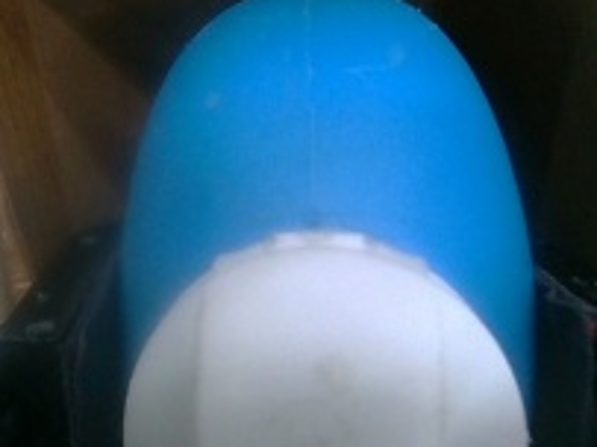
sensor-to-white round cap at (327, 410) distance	2.3 inches
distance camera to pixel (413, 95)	3.2 inches
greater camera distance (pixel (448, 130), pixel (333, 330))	pixel (448, 130)
